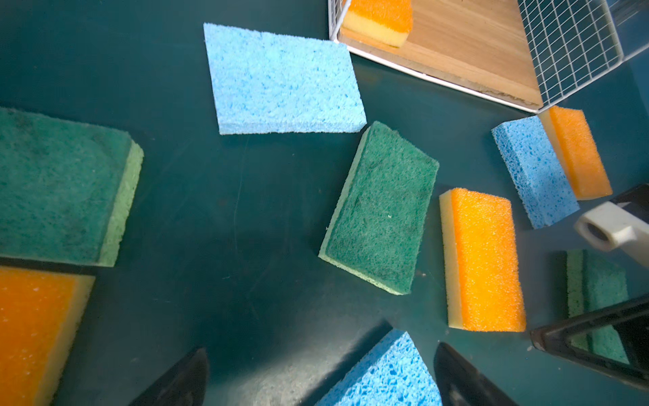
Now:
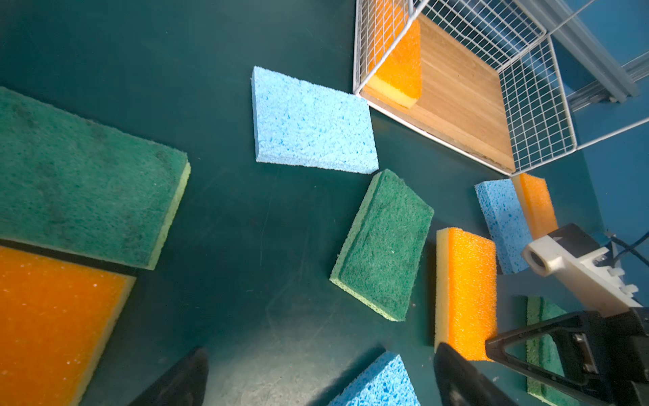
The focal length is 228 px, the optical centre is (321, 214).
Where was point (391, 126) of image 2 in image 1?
[382, 74]
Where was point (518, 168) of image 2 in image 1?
[547, 102]
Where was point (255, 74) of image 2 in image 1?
[206, 33]
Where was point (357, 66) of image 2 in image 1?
[332, 6]
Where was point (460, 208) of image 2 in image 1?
[474, 158]
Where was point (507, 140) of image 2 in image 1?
[531, 70]
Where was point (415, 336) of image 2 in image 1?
[428, 308]
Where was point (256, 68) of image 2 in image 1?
[206, 25]
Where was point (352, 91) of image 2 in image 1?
[328, 37]
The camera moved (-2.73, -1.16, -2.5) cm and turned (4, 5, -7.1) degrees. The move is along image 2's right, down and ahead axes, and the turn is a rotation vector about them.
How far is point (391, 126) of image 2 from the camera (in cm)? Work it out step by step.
Same point in image 1: (382, 74)
Lens distortion: small, but non-square pixels can throw off triangulation
Depth ≈ 26.5 cm
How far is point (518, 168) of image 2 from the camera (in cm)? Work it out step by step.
Same point in image 1: (547, 102)
Lens distortion: small, but non-square pixels can throw off triangulation
Depth ≈ 35.8 cm
